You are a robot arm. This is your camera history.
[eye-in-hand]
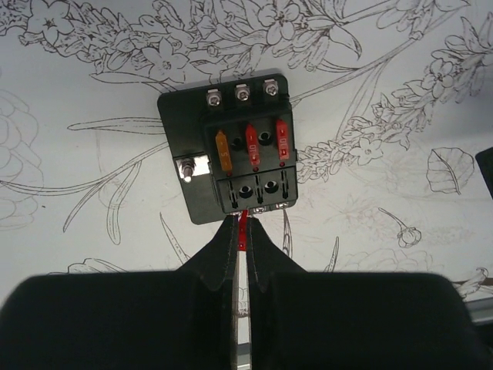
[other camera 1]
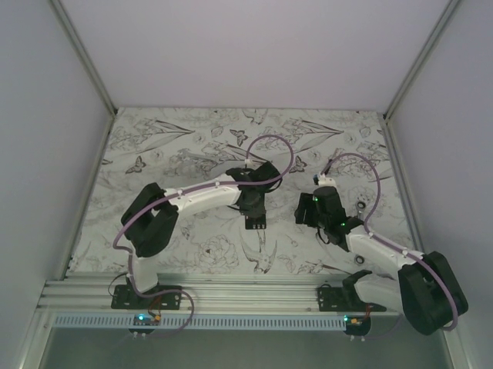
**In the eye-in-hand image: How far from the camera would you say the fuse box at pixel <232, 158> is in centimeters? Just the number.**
16.1

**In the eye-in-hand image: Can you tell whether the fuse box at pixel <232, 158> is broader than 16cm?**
no

